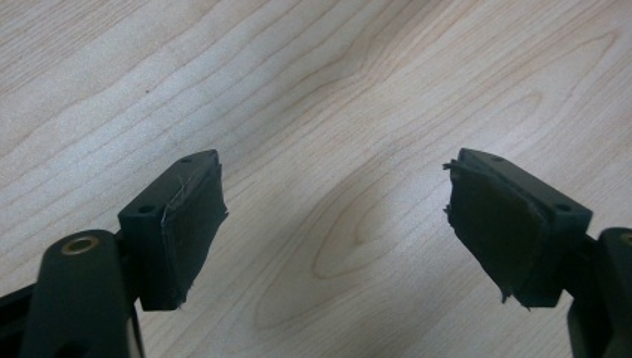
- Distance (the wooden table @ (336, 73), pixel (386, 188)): 5.3 cm
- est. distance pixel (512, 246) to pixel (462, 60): 9.5 cm
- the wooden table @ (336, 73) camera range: 13.6 cm
